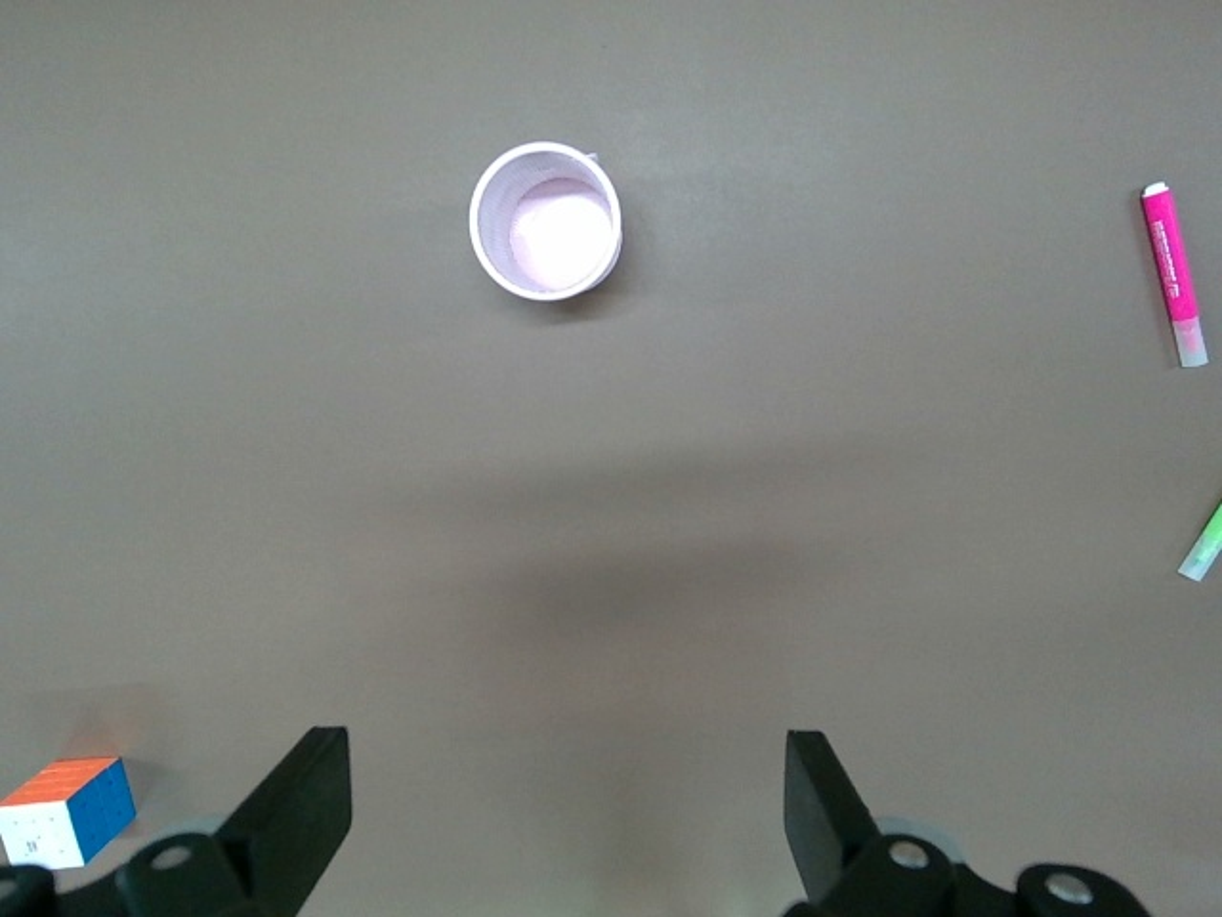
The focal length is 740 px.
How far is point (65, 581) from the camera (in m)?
0.596
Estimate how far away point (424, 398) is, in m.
0.554
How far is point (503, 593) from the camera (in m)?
0.584
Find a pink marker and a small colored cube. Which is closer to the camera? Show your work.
Pink marker: at (1156, 199), depth ≈ 50.1 cm
Small colored cube: at (65, 812), depth ≈ 57.8 cm
Comparison: 50.1 < 57.8
Closer to the camera: pink marker
